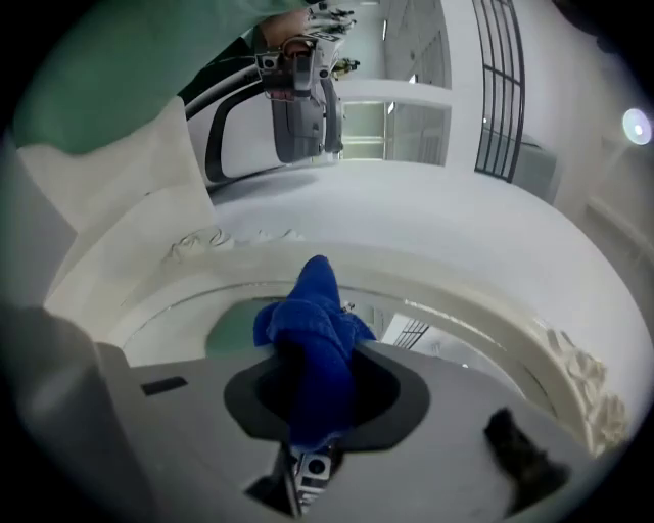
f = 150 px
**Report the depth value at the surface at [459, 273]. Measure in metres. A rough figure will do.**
Around 0.14 m.

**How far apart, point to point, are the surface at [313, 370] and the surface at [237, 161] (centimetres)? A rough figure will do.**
Just about 72 cm.

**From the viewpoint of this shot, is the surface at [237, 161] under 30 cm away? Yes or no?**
no

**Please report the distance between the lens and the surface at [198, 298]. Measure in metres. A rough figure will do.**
Roughly 0.19 m from the viewpoint.

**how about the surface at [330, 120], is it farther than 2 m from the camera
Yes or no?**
no

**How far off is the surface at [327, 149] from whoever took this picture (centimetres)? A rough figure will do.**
Around 114 cm.

